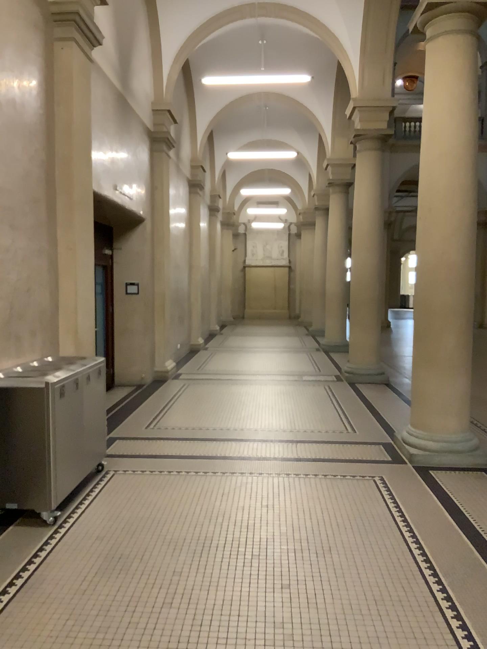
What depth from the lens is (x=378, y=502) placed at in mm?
4055

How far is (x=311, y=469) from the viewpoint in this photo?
187 inches

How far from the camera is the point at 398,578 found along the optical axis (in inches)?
119

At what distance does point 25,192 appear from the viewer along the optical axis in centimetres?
442

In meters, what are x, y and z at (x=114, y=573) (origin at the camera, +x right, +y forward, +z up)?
(-0.73, 3.09, -1.45)

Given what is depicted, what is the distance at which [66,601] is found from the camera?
2828mm

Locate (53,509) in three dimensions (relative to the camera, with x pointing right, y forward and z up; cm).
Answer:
(-131, 376, -133)

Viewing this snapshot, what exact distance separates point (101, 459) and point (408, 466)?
2.74 meters

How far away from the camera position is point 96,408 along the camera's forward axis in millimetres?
4770

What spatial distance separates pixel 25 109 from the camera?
4375 millimetres

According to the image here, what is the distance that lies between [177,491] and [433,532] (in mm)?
1881

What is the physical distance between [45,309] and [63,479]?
1.59 meters

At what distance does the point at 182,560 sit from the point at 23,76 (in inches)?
150

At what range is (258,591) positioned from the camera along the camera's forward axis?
9.62 ft

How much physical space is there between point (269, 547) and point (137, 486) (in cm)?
139

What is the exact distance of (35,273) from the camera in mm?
4586

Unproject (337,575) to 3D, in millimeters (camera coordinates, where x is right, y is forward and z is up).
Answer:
(535, 3068, -1457)
